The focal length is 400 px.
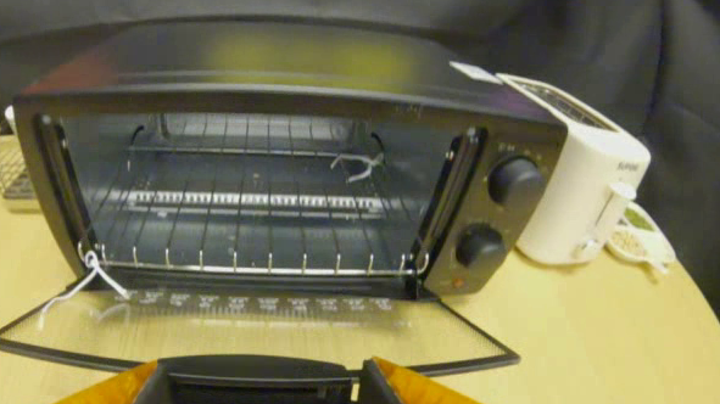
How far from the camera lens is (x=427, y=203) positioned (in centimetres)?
27.4

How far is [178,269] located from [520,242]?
33.9cm

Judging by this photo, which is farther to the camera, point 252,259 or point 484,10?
point 484,10

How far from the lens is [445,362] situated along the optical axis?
0.931 ft

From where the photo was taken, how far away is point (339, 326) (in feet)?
0.98

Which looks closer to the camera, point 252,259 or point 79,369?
point 79,369

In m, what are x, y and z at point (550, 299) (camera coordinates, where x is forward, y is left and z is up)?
(0.369, -0.202, -0.108)

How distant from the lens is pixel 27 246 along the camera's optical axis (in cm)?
29.9

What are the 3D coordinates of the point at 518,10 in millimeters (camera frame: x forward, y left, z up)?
(595, -305, 385)

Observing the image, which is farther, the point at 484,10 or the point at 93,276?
the point at 484,10

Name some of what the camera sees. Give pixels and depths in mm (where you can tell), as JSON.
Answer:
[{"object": "white toaster", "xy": [578, 180], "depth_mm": 329}, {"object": "oven", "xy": [280, 163]}, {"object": "door handle", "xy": [260, 371]}]

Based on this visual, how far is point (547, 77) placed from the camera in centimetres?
69.2

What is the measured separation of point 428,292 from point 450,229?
77 mm

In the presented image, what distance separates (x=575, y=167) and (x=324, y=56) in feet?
0.79

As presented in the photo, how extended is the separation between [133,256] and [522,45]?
2.339 feet

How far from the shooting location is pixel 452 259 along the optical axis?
28.4cm

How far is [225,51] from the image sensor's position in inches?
9.84

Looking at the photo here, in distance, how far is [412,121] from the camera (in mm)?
211
